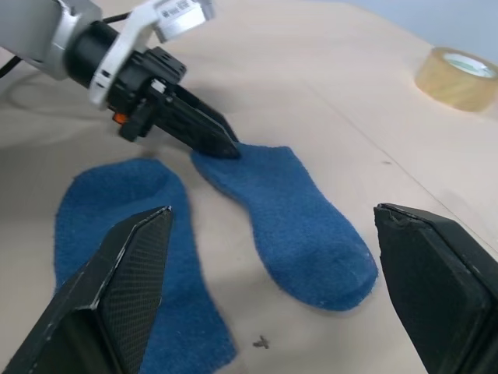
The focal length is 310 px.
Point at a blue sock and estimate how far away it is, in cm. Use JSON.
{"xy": [313, 253], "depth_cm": 20.5}
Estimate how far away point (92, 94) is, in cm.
21.5
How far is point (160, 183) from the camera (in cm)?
21.6
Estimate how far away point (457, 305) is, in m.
0.06
